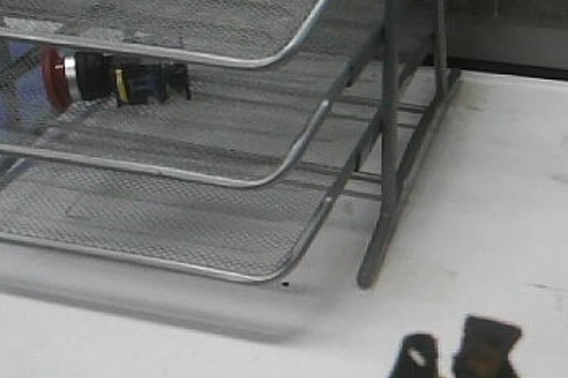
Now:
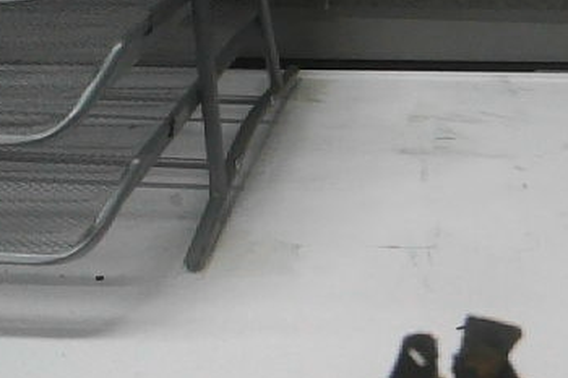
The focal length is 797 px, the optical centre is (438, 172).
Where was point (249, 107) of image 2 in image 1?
[418, 117]
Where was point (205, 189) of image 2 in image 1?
[374, 201]
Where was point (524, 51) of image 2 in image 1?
out of view
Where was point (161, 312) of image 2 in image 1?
[336, 327]
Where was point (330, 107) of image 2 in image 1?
[489, 118]
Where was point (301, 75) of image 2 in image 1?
[463, 77]
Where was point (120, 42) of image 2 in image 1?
[326, 99]
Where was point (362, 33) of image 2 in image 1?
[526, 41]
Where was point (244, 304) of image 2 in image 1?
[406, 329]
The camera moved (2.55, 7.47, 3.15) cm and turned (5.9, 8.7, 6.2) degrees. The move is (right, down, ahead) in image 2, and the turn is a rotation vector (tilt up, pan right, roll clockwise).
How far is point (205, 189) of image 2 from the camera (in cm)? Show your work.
Same point in image 1: (374, 201)
Lens distortion: small
Without the rotation = (374, 201) rotated by (-5.9, -8.7, -6.2) degrees = (257, 299)
Disparity in y = 299 - 189 = 110 px
Pixels from centre = 299 - 172 = 127 px
Depth = (focal length * move down - pixels from centre * move ahead) / disparity = (797 * 7.47 - 127 * 3.15) / 110 = (5953.59 - 400.05) / 110 = 5553.54 / 110 = 50.5 cm
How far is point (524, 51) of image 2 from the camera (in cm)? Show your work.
Same point in image 1: out of view, so can't triangulate
Depth: about 68.5 cm
